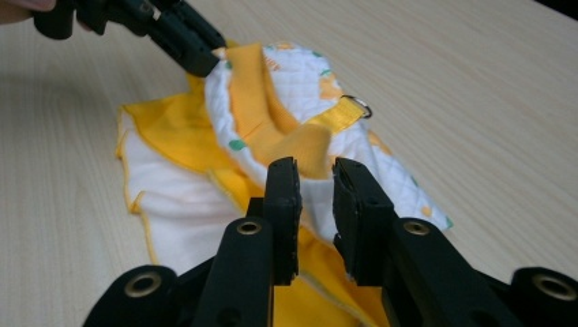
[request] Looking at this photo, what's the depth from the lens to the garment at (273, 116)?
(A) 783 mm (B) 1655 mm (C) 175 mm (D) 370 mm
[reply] C
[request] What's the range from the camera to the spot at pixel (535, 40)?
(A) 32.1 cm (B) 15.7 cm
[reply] A
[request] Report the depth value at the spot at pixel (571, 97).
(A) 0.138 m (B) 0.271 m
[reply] B
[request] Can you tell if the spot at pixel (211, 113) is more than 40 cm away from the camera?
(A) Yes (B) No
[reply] B
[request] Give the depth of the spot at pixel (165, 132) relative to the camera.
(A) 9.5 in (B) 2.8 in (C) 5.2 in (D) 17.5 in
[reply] A
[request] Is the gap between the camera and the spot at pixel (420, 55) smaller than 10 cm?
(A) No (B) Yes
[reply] A
